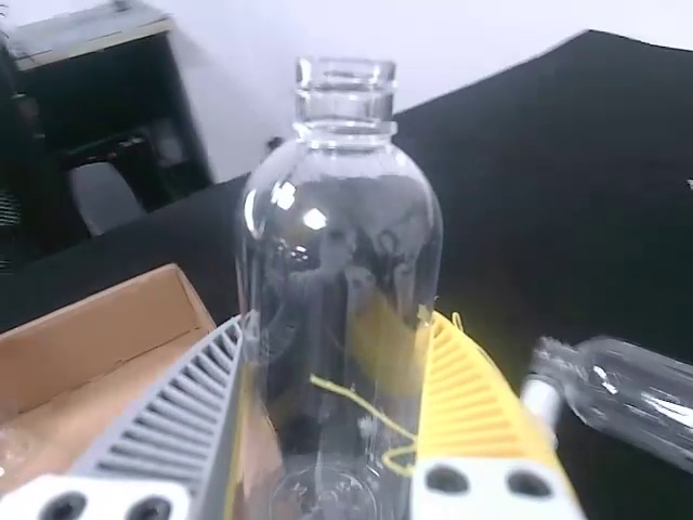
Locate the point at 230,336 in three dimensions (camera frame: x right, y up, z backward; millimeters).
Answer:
(-23, -18, -112)

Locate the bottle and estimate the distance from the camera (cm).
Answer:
(341, 282), 9.0 cm

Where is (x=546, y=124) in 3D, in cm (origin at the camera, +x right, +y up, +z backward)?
(25.0, 15.4, -58.1)

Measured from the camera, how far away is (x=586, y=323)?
0.305m

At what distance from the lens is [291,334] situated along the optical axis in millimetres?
95

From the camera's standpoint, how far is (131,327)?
350mm

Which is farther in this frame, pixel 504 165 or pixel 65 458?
pixel 504 165

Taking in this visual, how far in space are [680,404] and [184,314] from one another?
310 mm

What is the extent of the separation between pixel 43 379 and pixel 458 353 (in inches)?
12.57

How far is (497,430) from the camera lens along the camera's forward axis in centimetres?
8.8

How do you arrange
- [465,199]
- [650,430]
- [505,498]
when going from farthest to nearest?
[465,199]
[650,430]
[505,498]

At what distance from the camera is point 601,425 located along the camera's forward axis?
0.247 meters

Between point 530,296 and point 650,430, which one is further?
point 530,296

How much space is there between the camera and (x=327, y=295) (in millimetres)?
91

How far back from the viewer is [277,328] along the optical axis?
96 millimetres

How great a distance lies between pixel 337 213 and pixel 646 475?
22.0 cm

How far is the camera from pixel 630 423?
0.245 meters
